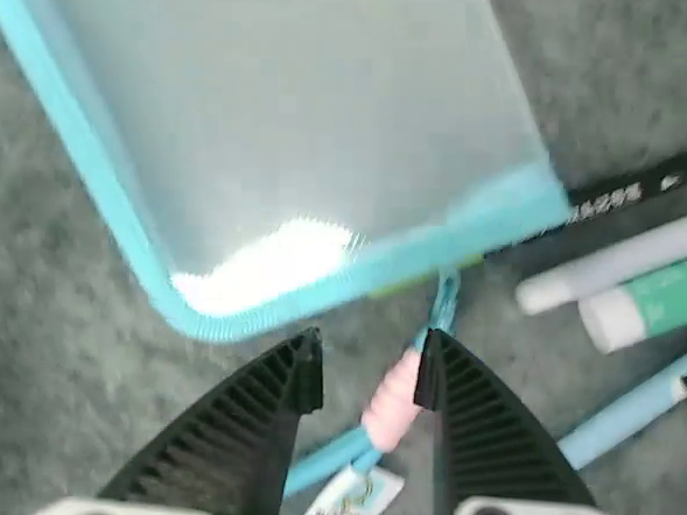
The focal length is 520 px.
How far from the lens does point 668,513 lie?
189mm

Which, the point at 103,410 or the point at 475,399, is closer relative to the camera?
the point at 475,399

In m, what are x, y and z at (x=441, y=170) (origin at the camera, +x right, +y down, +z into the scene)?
(0.033, -0.029, 0.174)

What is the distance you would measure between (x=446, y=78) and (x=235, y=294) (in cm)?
10.2

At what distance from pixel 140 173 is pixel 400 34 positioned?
98 mm

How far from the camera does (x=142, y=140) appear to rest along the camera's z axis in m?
0.180

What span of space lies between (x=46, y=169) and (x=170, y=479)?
5.46 inches

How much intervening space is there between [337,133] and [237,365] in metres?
0.089

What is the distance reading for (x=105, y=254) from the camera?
0.187 meters

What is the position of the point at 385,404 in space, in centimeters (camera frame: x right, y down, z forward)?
(1.5, 5.1, 18.2)

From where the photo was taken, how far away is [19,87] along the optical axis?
17.9 cm

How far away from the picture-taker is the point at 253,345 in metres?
0.189

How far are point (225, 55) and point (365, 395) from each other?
12.5cm

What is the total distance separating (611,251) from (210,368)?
0.145 meters

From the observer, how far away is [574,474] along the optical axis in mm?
85

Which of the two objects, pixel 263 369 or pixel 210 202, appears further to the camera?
pixel 210 202

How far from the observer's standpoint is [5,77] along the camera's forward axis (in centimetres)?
17.9

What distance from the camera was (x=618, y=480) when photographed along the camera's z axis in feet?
0.616

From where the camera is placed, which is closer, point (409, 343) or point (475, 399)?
point (475, 399)

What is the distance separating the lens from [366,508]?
0.196m

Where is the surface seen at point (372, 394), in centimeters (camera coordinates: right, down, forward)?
(1.1, 4.9, 18.8)
